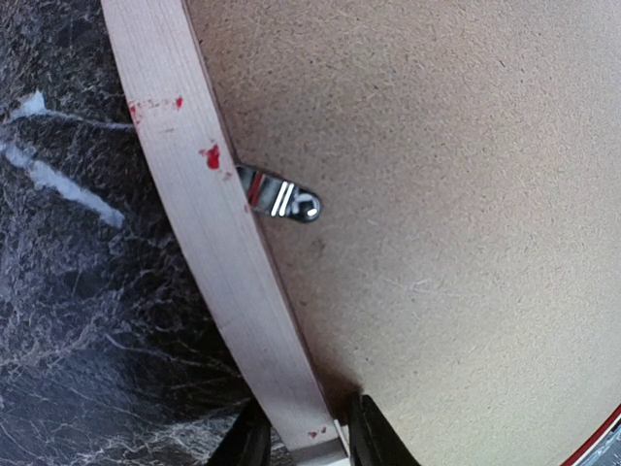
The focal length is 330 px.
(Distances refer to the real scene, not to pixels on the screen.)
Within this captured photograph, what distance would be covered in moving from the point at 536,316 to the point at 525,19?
0.11 metres

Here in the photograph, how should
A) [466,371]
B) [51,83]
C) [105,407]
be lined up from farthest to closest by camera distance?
1. [466,371]
2. [105,407]
3. [51,83]

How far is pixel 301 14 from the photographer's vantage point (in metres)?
0.07

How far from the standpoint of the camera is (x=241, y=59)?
0.07 meters

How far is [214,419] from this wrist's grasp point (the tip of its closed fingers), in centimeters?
3.2

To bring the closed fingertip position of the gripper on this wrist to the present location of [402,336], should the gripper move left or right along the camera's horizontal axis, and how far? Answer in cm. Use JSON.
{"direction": "right", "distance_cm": 2.8}

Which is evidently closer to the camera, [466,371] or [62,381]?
[62,381]

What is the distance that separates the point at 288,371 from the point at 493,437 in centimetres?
12.5

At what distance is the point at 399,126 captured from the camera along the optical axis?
81 mm

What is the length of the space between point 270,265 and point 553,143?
0.347 ft

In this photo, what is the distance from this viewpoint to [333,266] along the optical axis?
0.285 feet

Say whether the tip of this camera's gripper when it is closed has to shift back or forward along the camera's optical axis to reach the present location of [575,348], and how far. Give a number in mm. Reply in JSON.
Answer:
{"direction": "forward", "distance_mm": 32}

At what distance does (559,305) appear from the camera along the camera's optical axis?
111mm

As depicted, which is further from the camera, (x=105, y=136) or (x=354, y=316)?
(x=354, y=316)

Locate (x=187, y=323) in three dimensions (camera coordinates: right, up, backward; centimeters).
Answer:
(-3.1, -2.4, -8.5)

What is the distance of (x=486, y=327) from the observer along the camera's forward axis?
102 mm

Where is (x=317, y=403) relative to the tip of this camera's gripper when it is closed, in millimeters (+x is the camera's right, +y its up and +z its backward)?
(2, 6, 5)

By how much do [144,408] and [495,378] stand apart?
5.18 inches

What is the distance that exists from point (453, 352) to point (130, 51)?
130 mm

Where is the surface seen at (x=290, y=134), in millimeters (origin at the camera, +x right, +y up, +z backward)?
(-3, 24, -78)

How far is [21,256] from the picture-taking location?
70 millimetres

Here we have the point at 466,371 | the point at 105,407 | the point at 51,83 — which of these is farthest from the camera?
the point at 466,371

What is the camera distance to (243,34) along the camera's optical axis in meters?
0.07

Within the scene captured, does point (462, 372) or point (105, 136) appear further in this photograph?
point (462, 372)

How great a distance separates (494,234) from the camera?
9.4 cm

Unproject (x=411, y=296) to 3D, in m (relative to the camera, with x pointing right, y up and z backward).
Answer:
(0.032, -0.018, -0.093)

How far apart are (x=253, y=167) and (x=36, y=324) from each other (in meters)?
0.08
